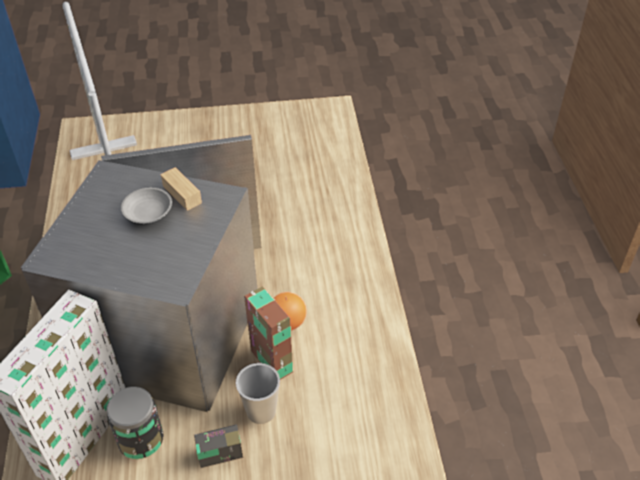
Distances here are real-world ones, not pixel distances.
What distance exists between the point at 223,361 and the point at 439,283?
4.584 feet

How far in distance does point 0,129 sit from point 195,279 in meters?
1.943

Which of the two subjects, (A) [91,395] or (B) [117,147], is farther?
(B) [117,147]

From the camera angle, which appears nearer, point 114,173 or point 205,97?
point 114,173

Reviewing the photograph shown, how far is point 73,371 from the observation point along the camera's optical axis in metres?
1.269

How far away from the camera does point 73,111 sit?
3.430 m

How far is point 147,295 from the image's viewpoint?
124.6 cm

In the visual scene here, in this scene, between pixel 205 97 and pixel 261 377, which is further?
pixel 205 97

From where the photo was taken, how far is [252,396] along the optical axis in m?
1.454

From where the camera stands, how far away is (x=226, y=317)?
4.734 feet

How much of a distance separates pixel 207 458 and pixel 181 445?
73mm

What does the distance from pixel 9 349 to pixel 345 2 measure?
7.966 feet

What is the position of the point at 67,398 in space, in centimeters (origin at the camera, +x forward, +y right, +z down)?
(127.8, -40.6, 25.5)

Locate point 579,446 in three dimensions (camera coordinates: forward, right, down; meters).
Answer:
(2.309, 0.754, 0.600)

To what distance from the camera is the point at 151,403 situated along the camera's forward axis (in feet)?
4.384

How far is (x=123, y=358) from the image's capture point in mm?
1398

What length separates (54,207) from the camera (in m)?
1.830
